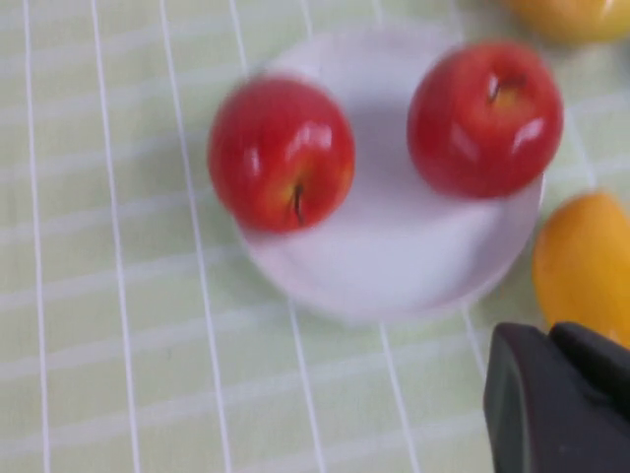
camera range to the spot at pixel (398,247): 35.0 cm.
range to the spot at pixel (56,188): 37.8 cm.
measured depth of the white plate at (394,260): 34.8 cm.
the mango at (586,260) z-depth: 30.3 cm.
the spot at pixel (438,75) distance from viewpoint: 30.6 cm.
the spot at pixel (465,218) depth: 35.3 cm.
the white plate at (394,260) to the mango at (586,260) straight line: 10.1 cm.
